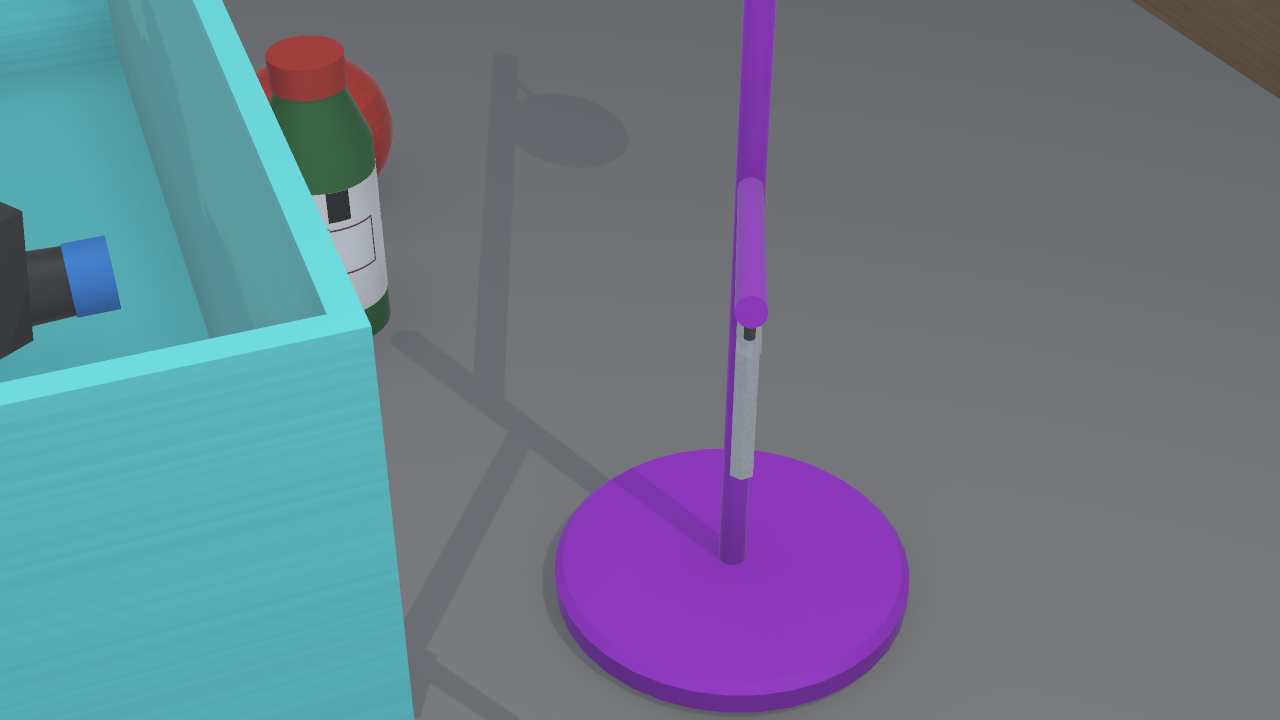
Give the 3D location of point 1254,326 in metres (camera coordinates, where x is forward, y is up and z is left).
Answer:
(0.728, 0.014, -0.261)

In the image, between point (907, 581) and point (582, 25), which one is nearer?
point (907, 581)

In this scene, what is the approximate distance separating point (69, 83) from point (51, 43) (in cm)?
2.5

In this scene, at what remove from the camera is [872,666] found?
0.56m

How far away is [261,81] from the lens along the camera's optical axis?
768 millimetres

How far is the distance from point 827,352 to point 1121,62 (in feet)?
1.06

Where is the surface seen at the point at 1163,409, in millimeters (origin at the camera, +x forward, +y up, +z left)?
(682, -20, -209)

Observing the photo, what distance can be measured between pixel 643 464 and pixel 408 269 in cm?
18.3

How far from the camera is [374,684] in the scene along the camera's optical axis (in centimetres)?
40.5

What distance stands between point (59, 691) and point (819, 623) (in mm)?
270

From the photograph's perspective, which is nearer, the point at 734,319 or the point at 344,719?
the point at 344,719

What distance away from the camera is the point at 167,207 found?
31.18 inches

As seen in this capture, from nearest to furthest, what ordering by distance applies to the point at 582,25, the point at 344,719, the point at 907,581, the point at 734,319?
the point at 344,719, the point at 734,319, the point at 907,581, the point at 582,25

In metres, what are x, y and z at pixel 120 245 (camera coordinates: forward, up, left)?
(0.769, 0.051, 0.233)

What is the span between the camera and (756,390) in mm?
412

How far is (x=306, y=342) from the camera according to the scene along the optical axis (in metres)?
0.34

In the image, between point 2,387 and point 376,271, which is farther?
point 376,271

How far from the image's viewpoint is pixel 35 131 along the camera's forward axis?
852mm

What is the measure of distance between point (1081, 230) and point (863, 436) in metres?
0.19

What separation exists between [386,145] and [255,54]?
18.2 centimetres

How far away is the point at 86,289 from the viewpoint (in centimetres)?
66.7

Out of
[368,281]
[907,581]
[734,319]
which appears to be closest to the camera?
[734,319]

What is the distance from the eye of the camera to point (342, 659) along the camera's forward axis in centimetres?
39.6
